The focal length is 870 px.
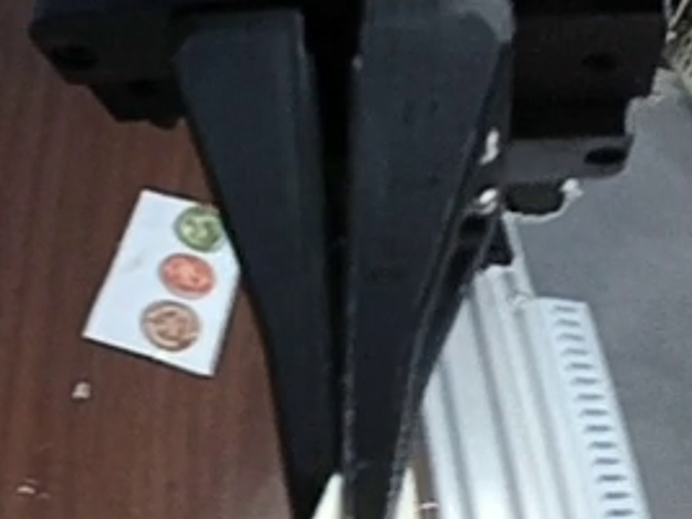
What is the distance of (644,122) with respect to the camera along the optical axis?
0.741 metres

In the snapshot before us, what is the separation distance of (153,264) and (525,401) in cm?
22.6

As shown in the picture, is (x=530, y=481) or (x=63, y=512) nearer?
(x=63, y=512)

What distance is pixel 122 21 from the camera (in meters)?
0.123

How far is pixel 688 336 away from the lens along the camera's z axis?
575mm

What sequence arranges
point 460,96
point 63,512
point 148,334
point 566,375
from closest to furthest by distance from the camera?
point 460,96, point 63,512, point 148,334, point 566,375

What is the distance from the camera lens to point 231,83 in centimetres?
11.7

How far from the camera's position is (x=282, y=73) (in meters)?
0.116

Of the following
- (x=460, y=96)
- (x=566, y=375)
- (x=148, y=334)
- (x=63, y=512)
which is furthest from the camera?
(x=566, y=375)

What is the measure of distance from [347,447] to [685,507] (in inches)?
17.02

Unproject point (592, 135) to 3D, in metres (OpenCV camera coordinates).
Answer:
(0.045, -0.022, 0.155)

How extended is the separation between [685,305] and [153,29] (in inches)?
21.56

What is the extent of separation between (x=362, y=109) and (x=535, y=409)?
409 millimetres

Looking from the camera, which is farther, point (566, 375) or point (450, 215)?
point (566, 375)

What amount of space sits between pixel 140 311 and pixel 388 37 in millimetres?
363

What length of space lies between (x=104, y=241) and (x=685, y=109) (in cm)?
56.7

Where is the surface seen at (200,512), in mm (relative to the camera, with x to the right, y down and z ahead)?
(-66, 119, 392)

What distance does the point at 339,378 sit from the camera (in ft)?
0.387

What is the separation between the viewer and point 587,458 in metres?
0.481

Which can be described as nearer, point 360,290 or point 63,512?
point 360,290

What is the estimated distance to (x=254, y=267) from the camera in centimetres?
11.6

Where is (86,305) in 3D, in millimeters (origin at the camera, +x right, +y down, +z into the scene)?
(-137, 26, 446)

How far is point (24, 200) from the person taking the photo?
478mm
